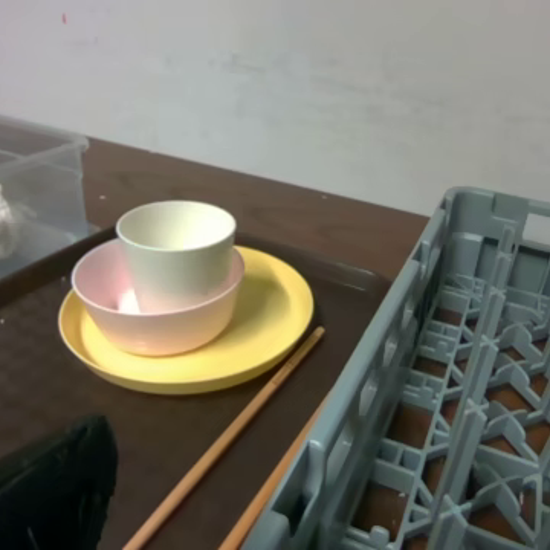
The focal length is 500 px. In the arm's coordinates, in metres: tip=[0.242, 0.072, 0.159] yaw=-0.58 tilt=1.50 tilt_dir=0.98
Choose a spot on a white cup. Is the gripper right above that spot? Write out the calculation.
White cup: pixel (176, 234)
Where the gripper would land: below the picture
Offset right in the picture: about -0.120 m
Offset up in the picture: about 0.258 m
Picture right, in the arm's axes = (cos(yaw), sin(yaw)) = (cos(-0.58), sin(-0.58)) = (0.836, -0.548)
Picture up, in the arm's axes = (-sin(yaw), cos(yaw)) = (0.548, 0.836)
Move = offset right * picture right + offset up * picture up = -0.120 * (0.836, -0.548) + 0.258 * (0.548, 0.836) = (0.041, 0.281) m
New position = tip + move = (0.242, 0.072) + (0.041, 0.281) = (0.283, 0.353) m
Length of the move = sqrt(0.041^2 + 0.281^2) = 0.284 m
Lined up (within 0.02 m)? 0.284 >= 0.02, so no
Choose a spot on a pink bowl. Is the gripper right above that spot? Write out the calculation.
Pink bowl: pixel (168, 333)
Where the gripper would land: below the picture
Offset right in the picture: about -0.112 m
Offset up in the picture: about 0.204 m
Picture right, in the arm's axes = (cos(yaw), sin(yaw)) = (cos(-0.58), sin(-0.58)) = (0.836, -0.548)
Picture up, in the arm's axes = (-sin(yaw), cos(yaw)) = (0.548, 0.836)
Move = offset right * picture right + offset up * picture up = -0.112 * (0.836, -0.548) + 0.204 * (0.548, 0.836) = (0.018, 0.232) m
New position = tip + move = (0.242, 0.072) + (0.018, 0.232) = (0.260, 0.304) m
Length of the move = sqrt(0.018^2 + 0.232^2) = 0.233 m
Lined up (within 0.02 m)? 0.233 >= 0.02, so no
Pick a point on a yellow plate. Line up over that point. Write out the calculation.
Yellow plate: pixel (251, 346)
Where the gripper would land: below the picture
Offset right in the picture: about -0.062 m
Offset up in the picture: about 0.228 m
Picture right, in the arm's axes = (cos(yaw), sin(yaw)) = (cos(-0.58), sin(-0.58)) = (0.836, -0.548)
Picture up, in the arm's axes = (-sin(yaw), cos(yaw)) = (0.548, 0.836)
Move = offset right * picture right + offset up * picture up = -0.062 * (0.836, -0.548) + 0.228 * (0.548, 0.836) = (0.073, 0.225) m
New position = tip + move = (0.242, 0.072) + (0.073, 0.225) = (0.315, 0.297) m
Length of the move = sqrt(0.073^2 + 0.225^2) = 0.237 m
Lined up already (within 0.02 m)? 0.237 >= 0.02, so no
